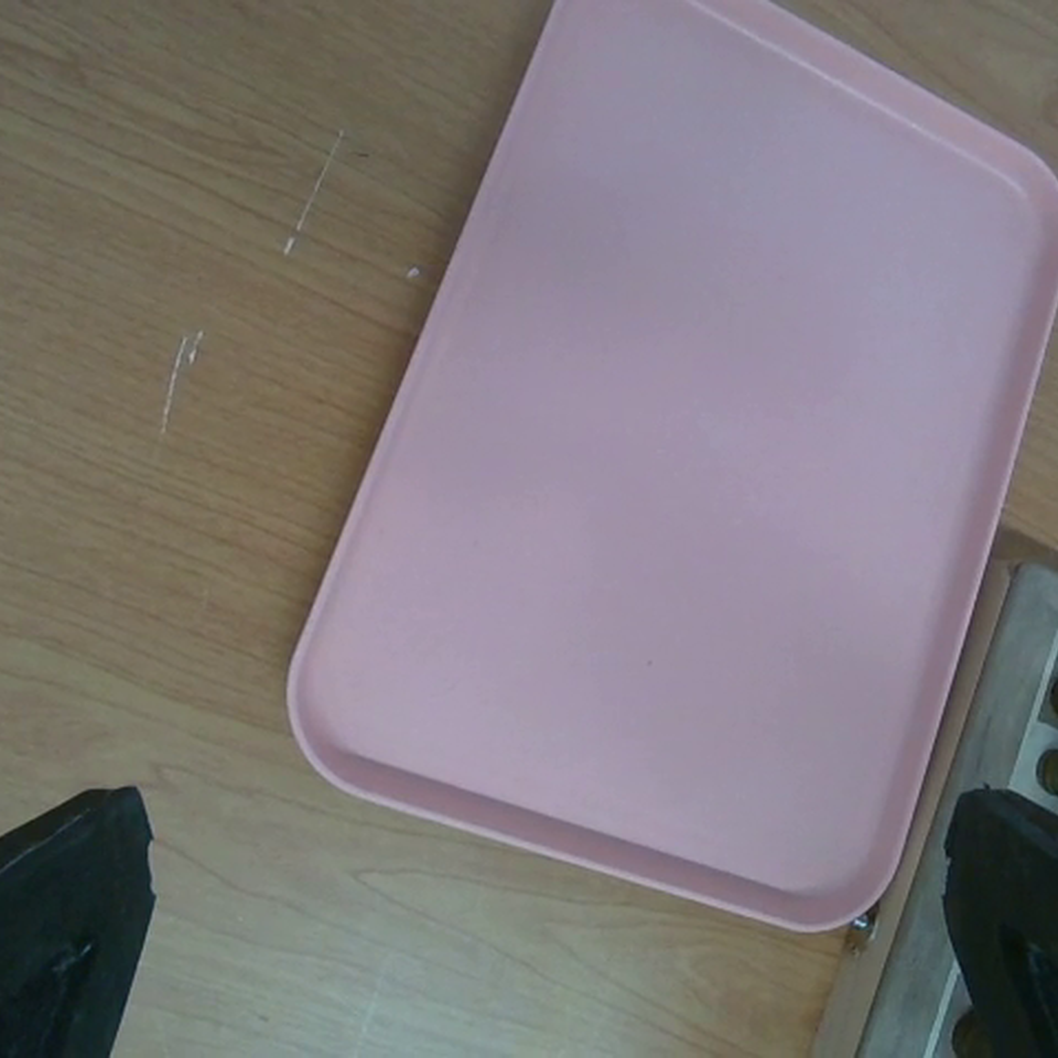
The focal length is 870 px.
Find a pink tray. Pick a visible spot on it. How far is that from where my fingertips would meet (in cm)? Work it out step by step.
Where the fingertips would meet: at (549, 844), depth ≈ 9.5 cm
Pink tray: at (635, 627), depth ≈ 29.5 cm
Forward = object depth − fingertip depth = 29.5 − 9.5 = 20.0 cm
Right of the fingertips ≈ 3.1 cm
Down from the fingertips ≈ -0.2 cm
Distance = √(forward² + right² + down²) = √(20.0² + 3.1² + (-0.2)²) = 20.2 cm
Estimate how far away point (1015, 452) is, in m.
0.32
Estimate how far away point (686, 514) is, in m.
0.30
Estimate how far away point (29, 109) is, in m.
0.26
